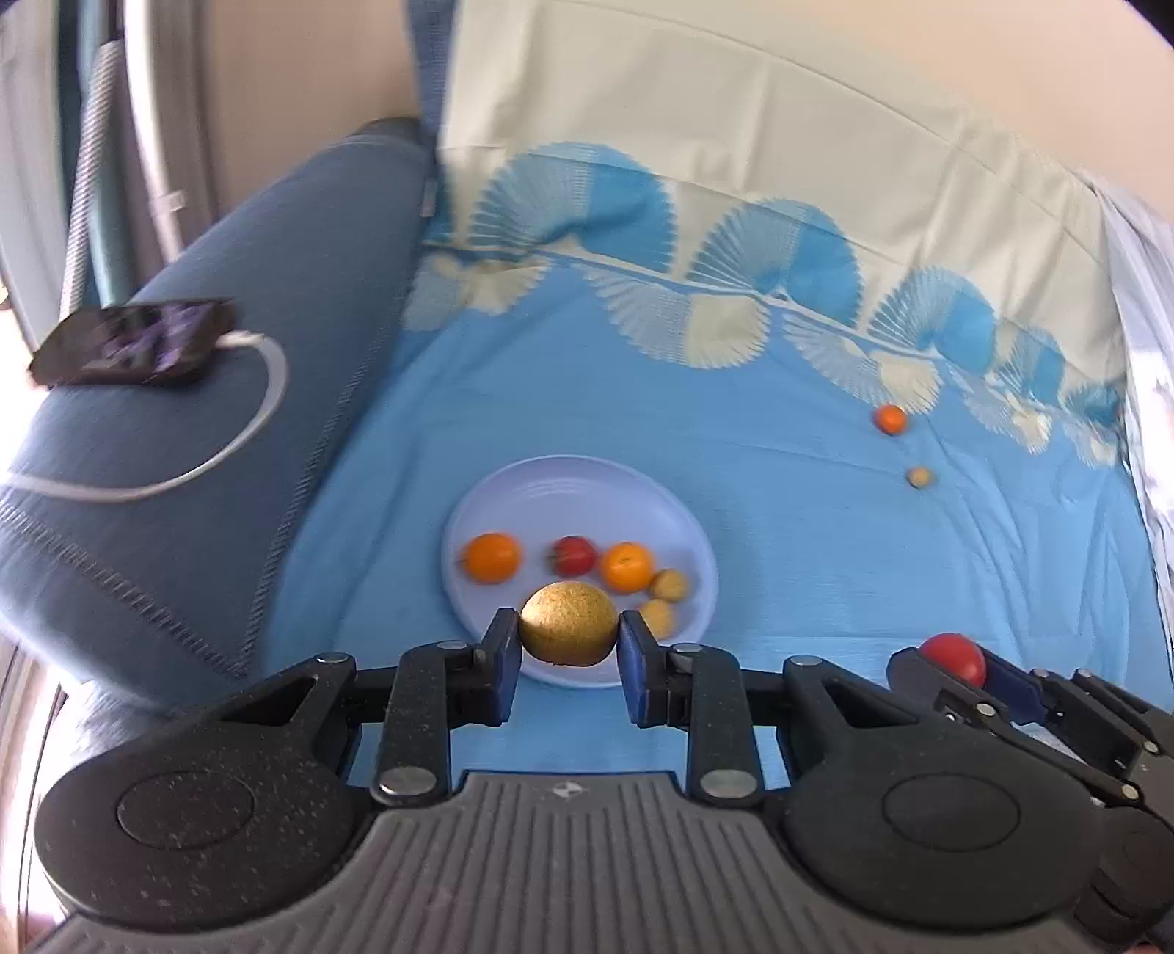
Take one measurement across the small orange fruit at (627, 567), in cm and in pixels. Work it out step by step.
Real size ≈ 3.8 cm
Opposite edges: (609, 549), (646, 586)
Size in the image = √((646 − 609)² + (586 − 549)²) = 52 px
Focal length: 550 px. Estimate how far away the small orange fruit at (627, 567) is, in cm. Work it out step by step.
Depth = focal length × real size ÷ size in the image = 550 × 3.8 ÷ 52 = 40.2 cm
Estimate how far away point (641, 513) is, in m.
0.432
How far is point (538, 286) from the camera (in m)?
0.587
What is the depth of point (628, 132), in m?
0.558
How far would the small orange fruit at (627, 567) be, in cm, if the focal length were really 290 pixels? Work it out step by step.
Depth = focal length × real size ÷ size in the image = 290 × 3.8 ÷ 52 = 21.2 cm
